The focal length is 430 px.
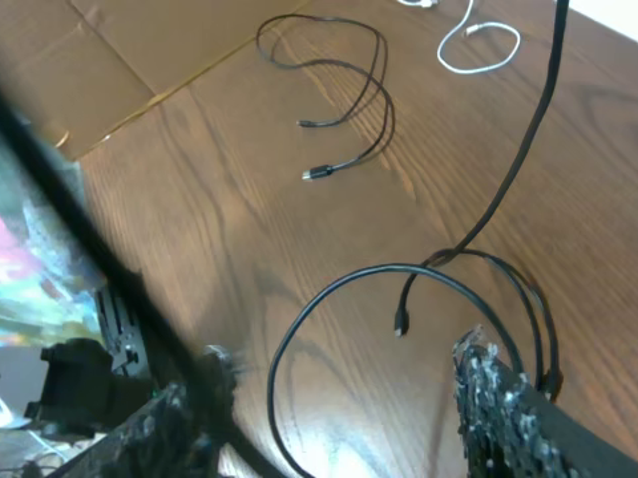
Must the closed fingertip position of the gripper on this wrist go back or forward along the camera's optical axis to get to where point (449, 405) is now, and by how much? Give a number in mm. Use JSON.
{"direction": "forward", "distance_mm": 320}

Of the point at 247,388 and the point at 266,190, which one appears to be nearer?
the point at 247,388

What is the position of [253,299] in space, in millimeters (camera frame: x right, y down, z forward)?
(-83, 77, 556)

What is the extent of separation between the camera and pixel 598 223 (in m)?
0.442

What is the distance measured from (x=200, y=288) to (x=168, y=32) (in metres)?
0.477

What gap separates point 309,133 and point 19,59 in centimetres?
48.7

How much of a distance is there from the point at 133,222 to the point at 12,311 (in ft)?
2.028

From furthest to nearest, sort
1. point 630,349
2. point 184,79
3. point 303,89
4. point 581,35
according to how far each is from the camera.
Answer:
point 184,79, point 303,89, point 581,35, point 630,349

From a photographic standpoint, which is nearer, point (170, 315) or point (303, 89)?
point (170, 315)

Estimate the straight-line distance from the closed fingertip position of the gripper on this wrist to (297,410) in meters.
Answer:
0.404

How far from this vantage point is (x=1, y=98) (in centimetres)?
73.7

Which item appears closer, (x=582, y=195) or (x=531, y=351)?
(x=531, y=351)

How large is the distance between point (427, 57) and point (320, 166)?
0.777 feet

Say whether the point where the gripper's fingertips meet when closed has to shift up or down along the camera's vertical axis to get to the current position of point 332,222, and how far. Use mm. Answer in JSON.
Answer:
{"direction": "up", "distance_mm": 56}

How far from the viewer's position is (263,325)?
533 mm

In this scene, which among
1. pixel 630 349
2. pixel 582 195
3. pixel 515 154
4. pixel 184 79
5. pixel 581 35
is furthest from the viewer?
pixel 184 79

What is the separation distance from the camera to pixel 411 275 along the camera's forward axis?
1.609 ft

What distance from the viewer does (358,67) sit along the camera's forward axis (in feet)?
2.266

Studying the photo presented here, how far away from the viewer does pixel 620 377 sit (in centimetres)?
37.4

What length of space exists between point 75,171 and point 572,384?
0.901m

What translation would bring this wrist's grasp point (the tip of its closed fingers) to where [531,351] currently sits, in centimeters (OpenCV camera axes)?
(20.3, 7.5, 31.6)

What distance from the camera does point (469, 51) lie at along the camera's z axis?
62.2 cm

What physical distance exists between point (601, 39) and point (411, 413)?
533 millimetres

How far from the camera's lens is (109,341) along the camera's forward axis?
575 mm

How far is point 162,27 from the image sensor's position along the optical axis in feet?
2.482

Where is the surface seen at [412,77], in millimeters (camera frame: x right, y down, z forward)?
(140, -241, 637)

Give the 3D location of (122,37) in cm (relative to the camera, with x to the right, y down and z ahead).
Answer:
(-33.4, -34.4, 74.2)
